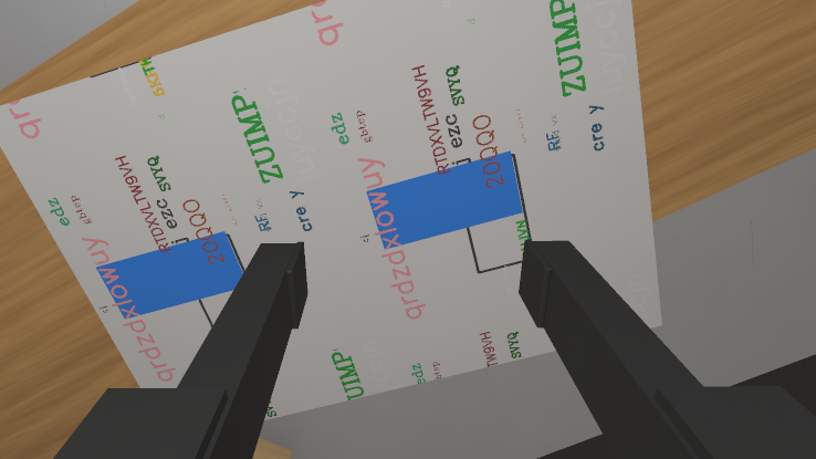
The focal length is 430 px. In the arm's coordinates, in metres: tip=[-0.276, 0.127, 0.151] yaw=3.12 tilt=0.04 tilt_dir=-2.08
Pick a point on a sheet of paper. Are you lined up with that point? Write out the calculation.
Sheet of paper: at (362, 168)
Spot straight below the gripper: (400, 196)
Offset right in the image ≈ -0.019 m
Offset up in the image ≈ 0.015 m
Image right, in the arm's axes = (cos(yaw), sin(yaw)) = (cos(3.12), sin(3.12)) = (-1.000, 0.022)
Image up, in the arm's axes = (-sin(yaw), cos(yaw)) = (-0.022, -1.000)
Move = offset right × image right + offset up × image up = -0.019 × (-1.000, 0.022) + 0.015 × (-0.022, -1.000) = (0.019, -0.015) m
New position = tip + move = (-0.276, 0.127) + (0.019, -0.015) = (-0.257, 0.112) m
Distance to move = √(0.019² + (-0.015)²) = 0.024 m
Lined up (within 0.02 m)? 0.024 ≥ 0.02, so no
